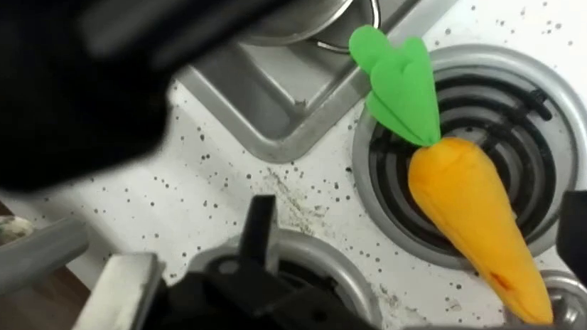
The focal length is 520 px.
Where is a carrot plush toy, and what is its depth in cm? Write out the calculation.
Position in the image: (458, 192)
Endpoints: (414, 199), (488, 156)
Size in pixels = √((488 - 414)² + (199 - 156)²) = 86 px
Real size ≈ 4.3 cm
Depth = focal length · real size / size in pixels = 520 · 4.3 / 86 = 26.0 cm
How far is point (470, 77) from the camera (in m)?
0.284
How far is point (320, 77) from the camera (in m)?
0.353
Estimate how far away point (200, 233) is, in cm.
36.0
